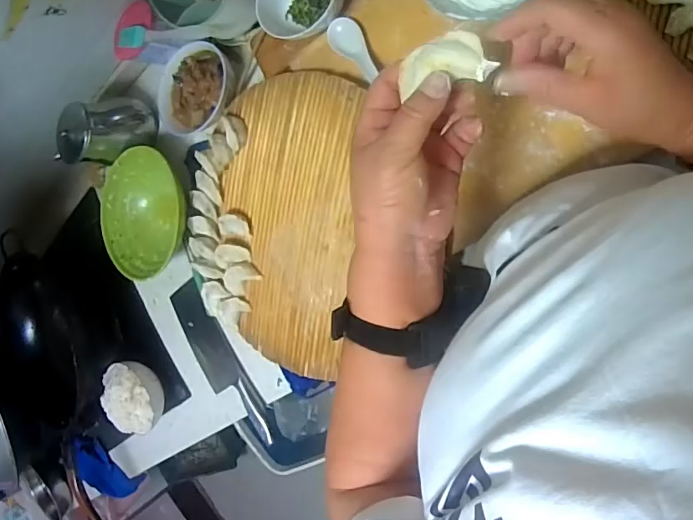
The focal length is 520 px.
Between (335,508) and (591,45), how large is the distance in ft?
1.207

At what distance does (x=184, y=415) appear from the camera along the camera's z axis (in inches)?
34.61

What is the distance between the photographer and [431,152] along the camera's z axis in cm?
35.9

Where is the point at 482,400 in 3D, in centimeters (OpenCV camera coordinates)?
(6.5, 6.9, 23.9)

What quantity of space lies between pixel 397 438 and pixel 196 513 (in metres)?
2.306

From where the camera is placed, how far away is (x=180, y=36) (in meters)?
0.649

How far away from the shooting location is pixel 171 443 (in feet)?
3.011

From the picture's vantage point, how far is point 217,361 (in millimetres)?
819

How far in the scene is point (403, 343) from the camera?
347mm

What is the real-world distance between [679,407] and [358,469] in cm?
26.5

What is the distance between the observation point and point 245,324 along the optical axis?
75.7cm

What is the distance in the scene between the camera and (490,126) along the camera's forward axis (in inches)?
20.76

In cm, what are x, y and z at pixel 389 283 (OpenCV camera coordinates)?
(2.8, 1.5, 33.7)

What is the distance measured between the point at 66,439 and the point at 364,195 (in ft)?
2.698

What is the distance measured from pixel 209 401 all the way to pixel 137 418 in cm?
13.8

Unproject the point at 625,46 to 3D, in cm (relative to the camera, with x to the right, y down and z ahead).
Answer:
(14.2, -12.0, 23.0)

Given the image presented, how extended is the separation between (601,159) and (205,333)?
0.638m

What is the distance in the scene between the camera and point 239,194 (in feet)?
2.309
